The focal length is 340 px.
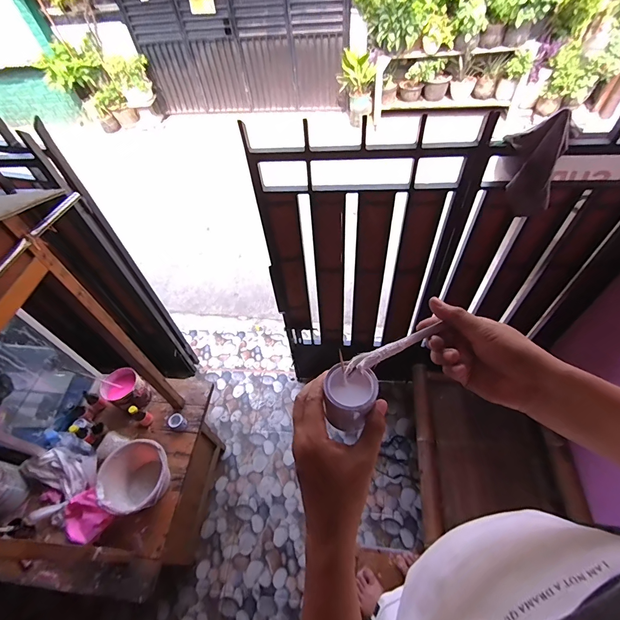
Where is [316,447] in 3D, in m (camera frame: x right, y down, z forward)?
(0.006, 0.130, 0.324)

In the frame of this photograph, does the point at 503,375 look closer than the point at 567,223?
Yes

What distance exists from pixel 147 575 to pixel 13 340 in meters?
0.960

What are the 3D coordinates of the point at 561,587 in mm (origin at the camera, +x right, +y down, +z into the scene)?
(196, 217, 267)

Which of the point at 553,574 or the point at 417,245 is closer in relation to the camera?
the point at 553,574

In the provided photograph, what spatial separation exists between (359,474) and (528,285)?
5.088 feet

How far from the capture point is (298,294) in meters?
1.636

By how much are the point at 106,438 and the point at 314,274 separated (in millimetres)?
1111

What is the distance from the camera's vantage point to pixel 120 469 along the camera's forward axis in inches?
50.69

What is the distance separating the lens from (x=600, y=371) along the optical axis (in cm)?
174.7

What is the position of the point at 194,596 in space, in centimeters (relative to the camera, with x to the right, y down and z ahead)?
(-59.9, 148.0, 176.8)

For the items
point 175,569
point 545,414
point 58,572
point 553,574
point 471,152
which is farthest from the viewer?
point 175,569

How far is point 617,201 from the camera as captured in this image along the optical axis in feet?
3.799

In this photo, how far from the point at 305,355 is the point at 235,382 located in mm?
630

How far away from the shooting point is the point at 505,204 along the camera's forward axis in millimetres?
1132

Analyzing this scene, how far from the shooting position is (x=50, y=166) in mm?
1219

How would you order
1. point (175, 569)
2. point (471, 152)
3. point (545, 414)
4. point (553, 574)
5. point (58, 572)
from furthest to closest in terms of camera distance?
point (175, 569)
point (58, 572)
point (471, 152)
point (545, 414)
point (553, 574)

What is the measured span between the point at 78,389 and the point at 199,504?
91.5cm

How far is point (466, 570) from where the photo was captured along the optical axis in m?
0.335

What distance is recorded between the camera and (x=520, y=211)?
3.701ft

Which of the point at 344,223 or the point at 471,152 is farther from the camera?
the point at 344,223

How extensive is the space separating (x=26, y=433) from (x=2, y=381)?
0.833 ft

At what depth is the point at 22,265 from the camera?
0.778 m
